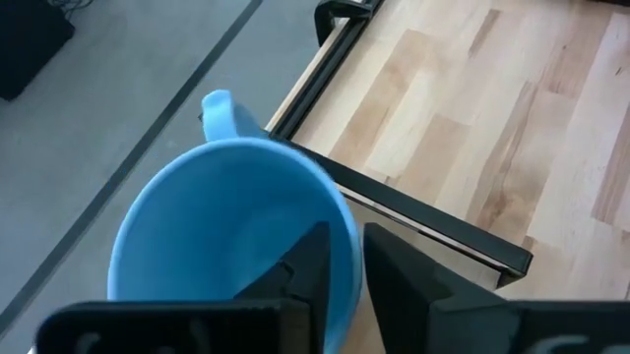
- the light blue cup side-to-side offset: 5 centimetres left.
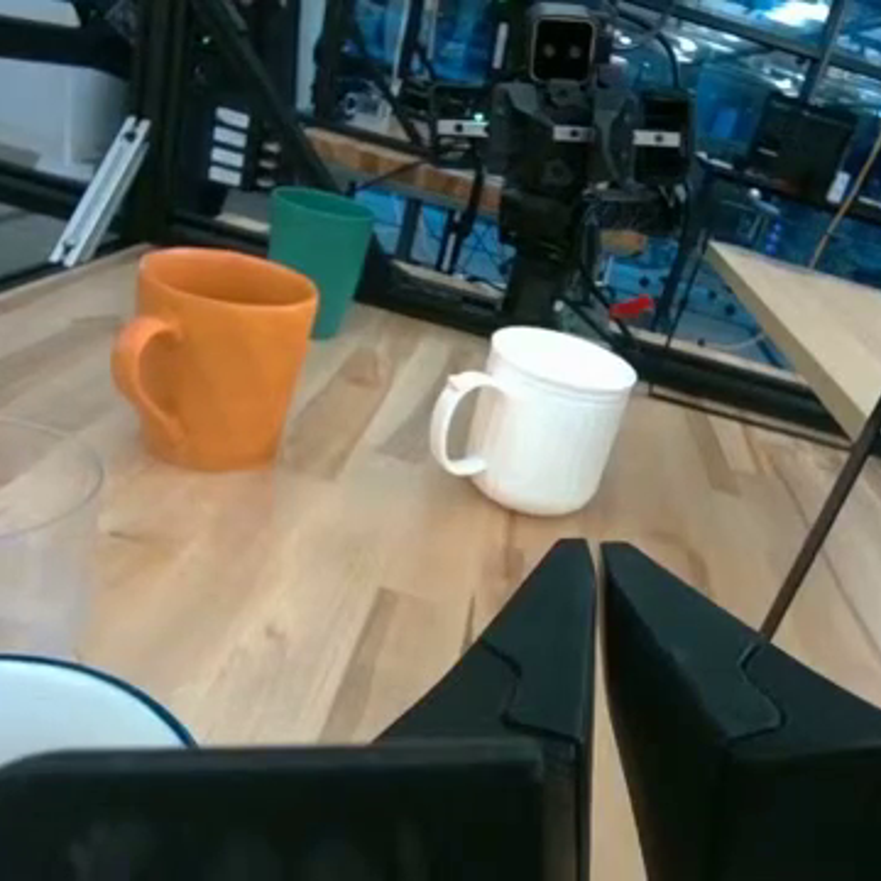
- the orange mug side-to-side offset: 17 centimetres left.
